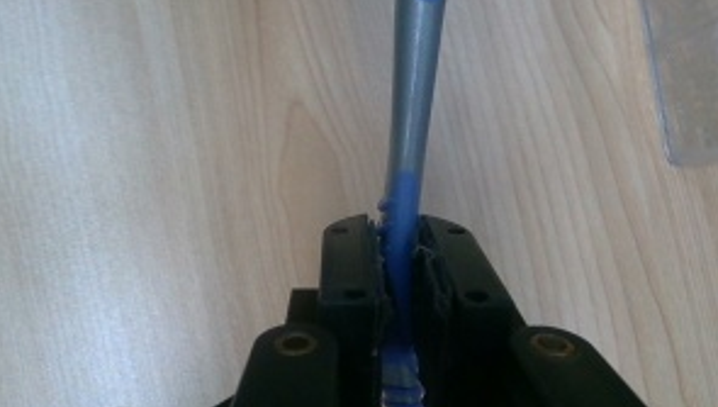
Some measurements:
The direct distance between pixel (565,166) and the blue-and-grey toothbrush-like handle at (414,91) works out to 14.4 cm.
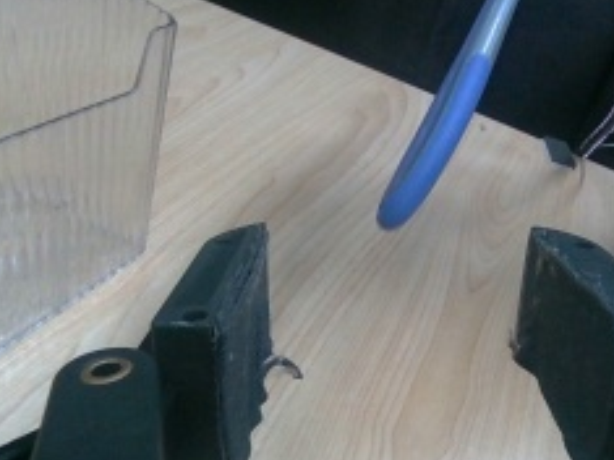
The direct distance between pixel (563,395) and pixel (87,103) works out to 21.7 cm.
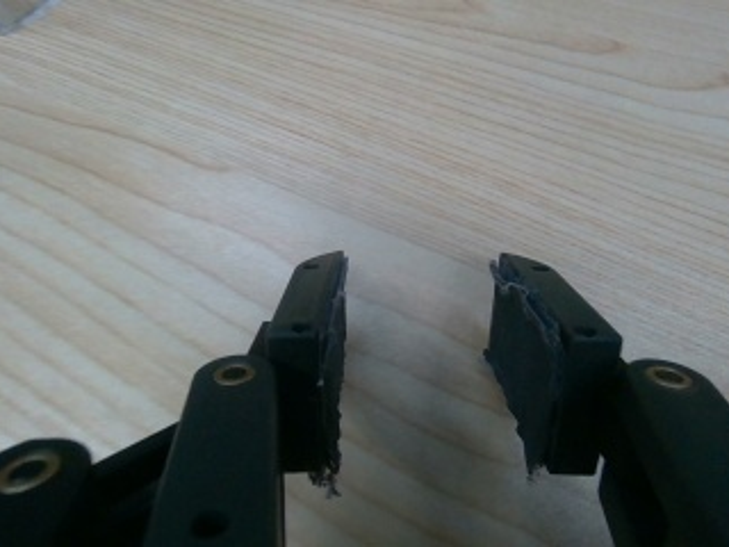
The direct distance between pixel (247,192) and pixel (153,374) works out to 5.2 cm.
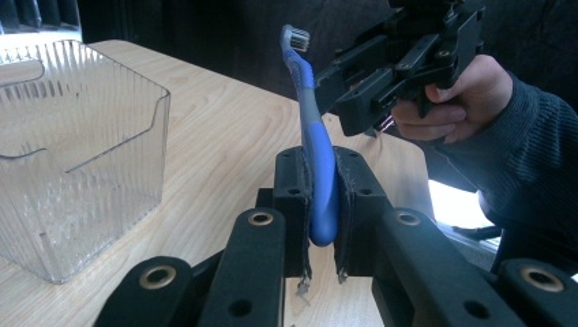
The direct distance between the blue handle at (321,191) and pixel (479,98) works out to 20.8 cm.
